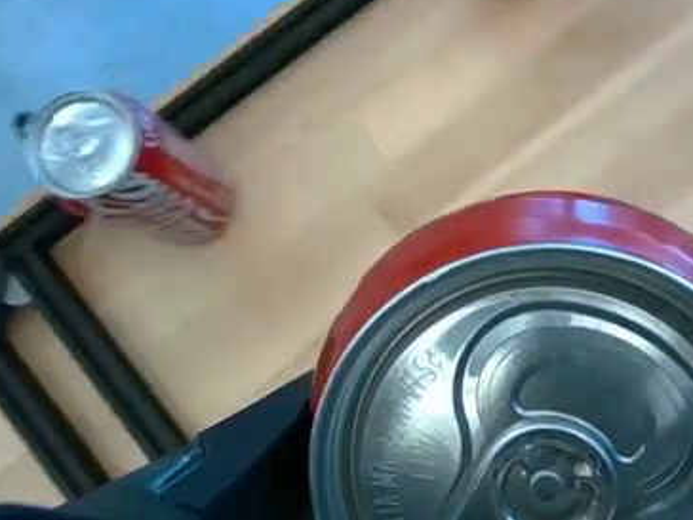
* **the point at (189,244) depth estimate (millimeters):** 435
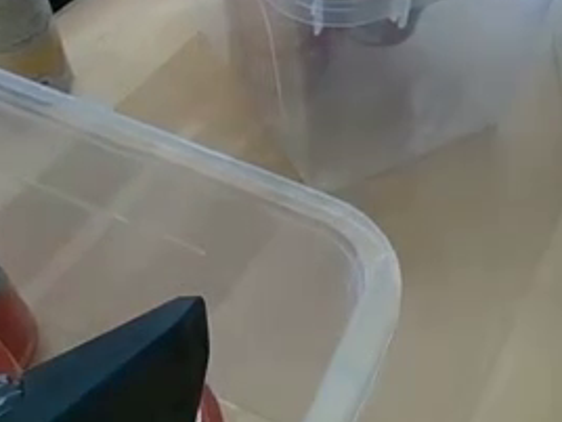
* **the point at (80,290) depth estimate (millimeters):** 366
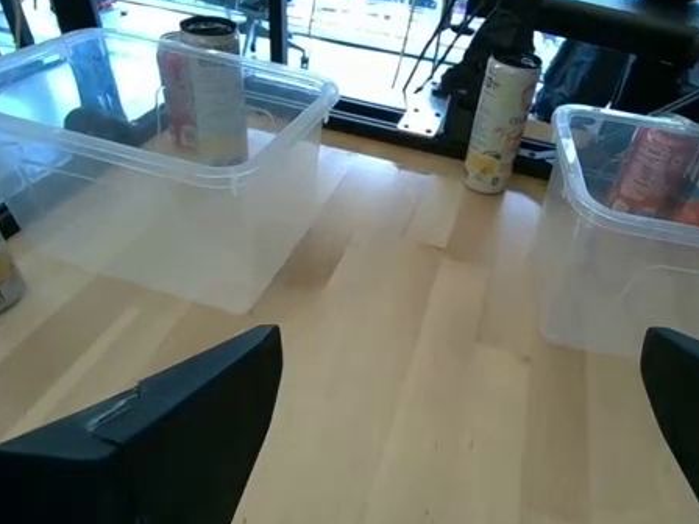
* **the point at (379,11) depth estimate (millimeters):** 3415
